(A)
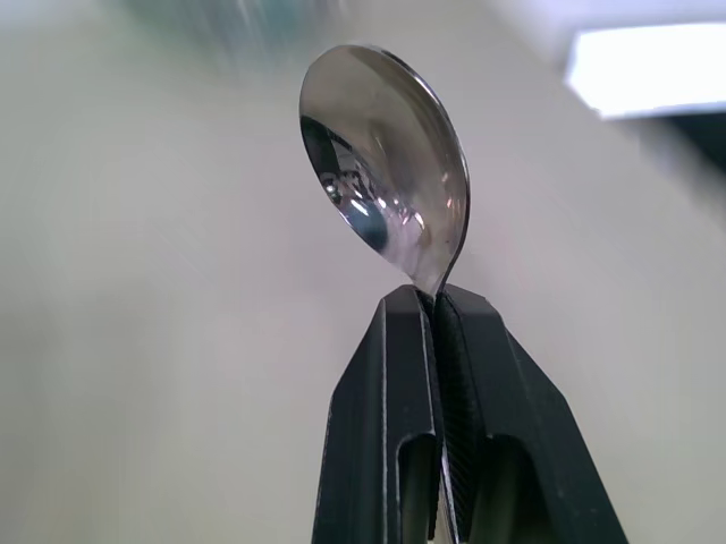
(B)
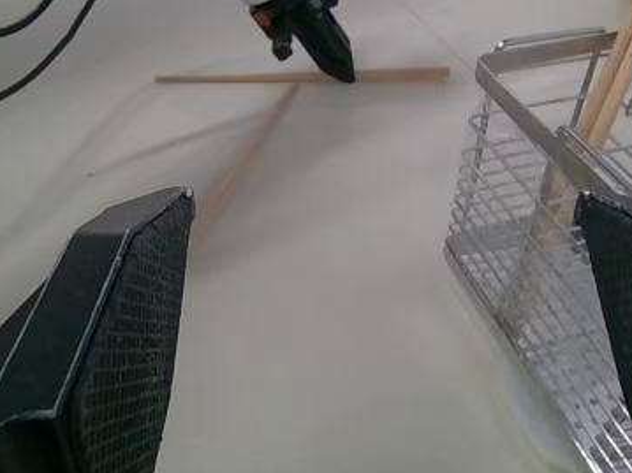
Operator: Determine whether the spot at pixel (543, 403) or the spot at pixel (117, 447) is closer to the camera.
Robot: The spot at pixel (117, 447)
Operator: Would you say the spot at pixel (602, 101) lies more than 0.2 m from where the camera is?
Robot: Yes
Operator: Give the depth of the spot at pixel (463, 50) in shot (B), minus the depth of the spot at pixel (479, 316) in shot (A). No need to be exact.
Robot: 0.52 m
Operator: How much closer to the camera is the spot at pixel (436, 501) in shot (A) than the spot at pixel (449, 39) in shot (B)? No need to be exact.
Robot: 0.54 m
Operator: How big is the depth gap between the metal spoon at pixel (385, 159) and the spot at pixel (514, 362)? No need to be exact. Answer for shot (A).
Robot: 0.03 m
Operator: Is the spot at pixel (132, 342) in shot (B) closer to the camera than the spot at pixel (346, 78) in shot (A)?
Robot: Yes
